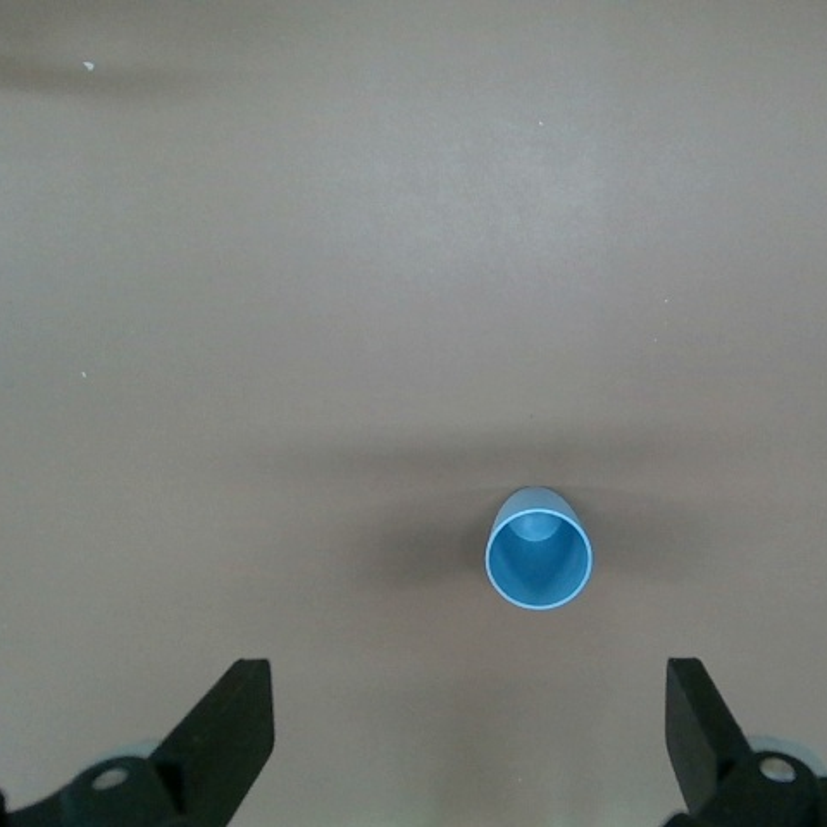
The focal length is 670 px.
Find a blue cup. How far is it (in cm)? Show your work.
Position in the image: (536, 550)
Edge pixels: (539, 488), (539, 609)
Span in pixels = 609 - 488 = 121 px
Physical span ≈ 9.8 cm
Distance = focal length * physical span / span in pixels = 670 * 9.8 / 121 = 54.3 cm
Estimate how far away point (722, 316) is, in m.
0.556
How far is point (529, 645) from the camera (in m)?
0.617
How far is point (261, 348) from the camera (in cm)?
55.9
